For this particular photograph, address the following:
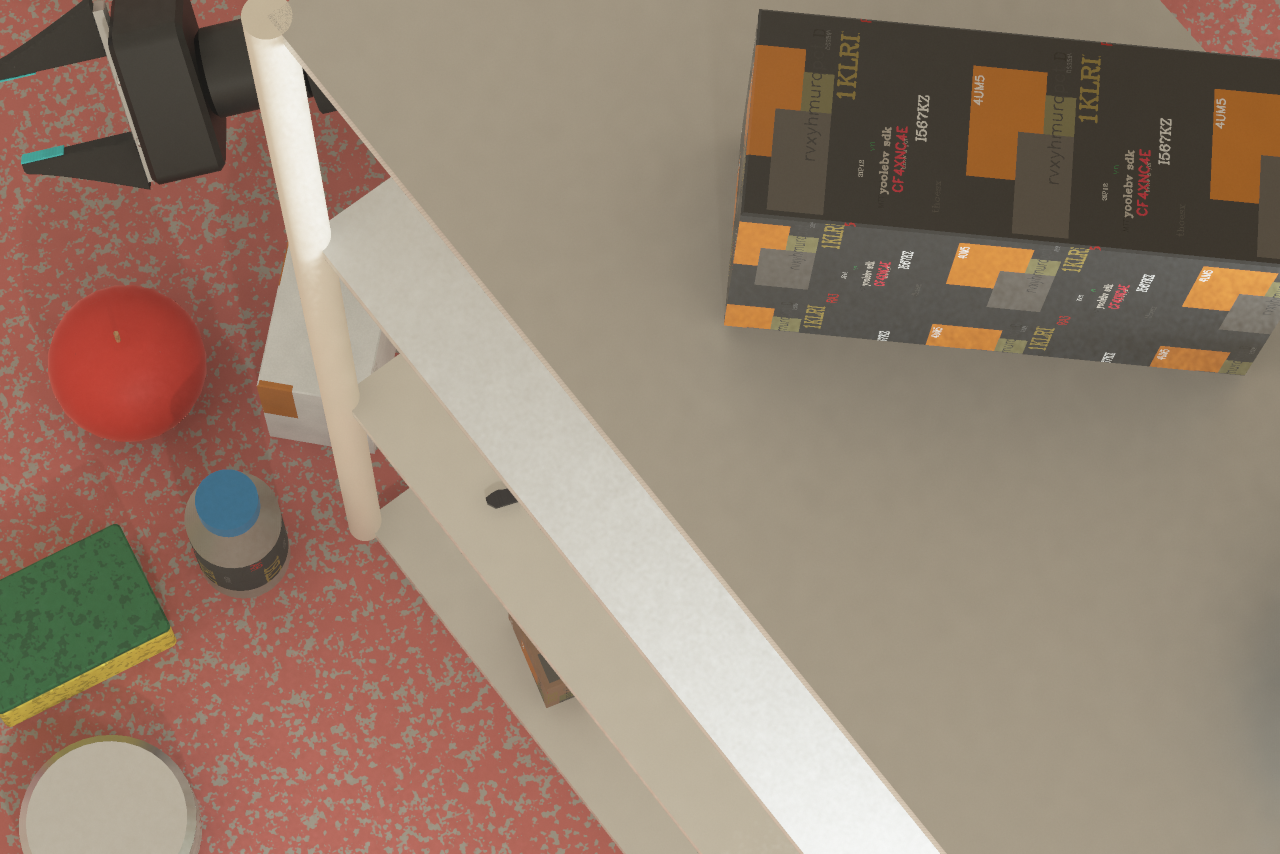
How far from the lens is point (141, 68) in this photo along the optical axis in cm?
158.0

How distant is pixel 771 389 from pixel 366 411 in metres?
0.447

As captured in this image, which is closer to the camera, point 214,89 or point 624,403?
point 624,403

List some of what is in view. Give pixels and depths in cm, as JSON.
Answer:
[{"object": "box", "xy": [1008, 193], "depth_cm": 96.9}]

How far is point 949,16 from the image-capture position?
1094 mm

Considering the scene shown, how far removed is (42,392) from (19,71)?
0.177 metres

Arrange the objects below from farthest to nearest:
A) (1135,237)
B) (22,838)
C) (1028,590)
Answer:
(22,838) → (1028,590) → (1135,237)

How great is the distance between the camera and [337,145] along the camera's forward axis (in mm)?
1732

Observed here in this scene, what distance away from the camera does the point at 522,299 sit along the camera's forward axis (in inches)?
41.72

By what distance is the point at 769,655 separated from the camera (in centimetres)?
123.4

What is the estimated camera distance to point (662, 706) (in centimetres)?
143.3

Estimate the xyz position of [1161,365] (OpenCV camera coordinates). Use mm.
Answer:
(166, -20, 1056)

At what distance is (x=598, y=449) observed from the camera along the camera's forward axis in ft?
4.121

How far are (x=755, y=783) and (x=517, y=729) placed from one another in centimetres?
43.5

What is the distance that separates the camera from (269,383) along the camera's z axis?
5.266 feet

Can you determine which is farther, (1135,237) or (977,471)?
(977,471)

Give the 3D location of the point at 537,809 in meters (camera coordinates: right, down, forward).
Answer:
(-0.050, 0.188, 1.629)

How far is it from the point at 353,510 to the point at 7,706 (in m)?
0.192
